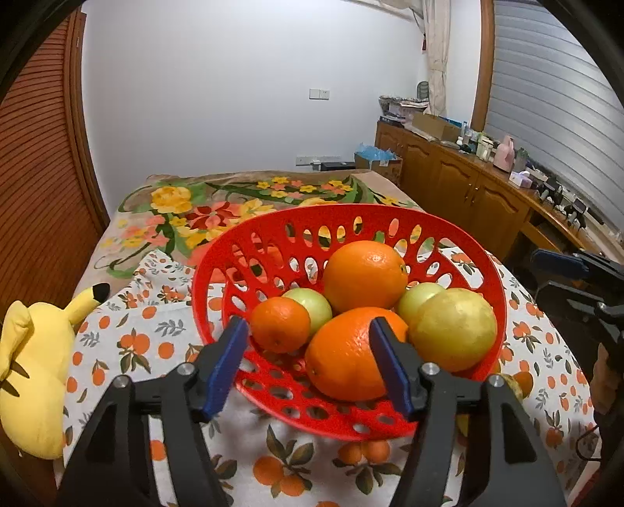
Q1. Please report the distance between the lens and the red perforated basket at pixel (218, 265). No need to be exact.
A1. roughly 18 cm

Q2. What's the range from the camera to the yellow quince at pixel (454, 329)? No need to be exact.
A2. roughly 12 cm

Q3. Which sits further from the lens, the small mandarin at pixel (279, 323) or the cloth at pixel (128, 344)?
A3. the cloth

Q4. Checking: how far is pixel (234, 169) from my camera right now? No need to be exact.
A4. roughly 190 cm

Q5. Give the depth of pixel (131, 302) relative to the camera. No need to be exact.
A5. roughly 39 cm

Q6. How far off is the cloth at pixel (128, 344) from the yellow quince at pixel (454, 329)? No need to be exact.
A6. roughly 31 cm

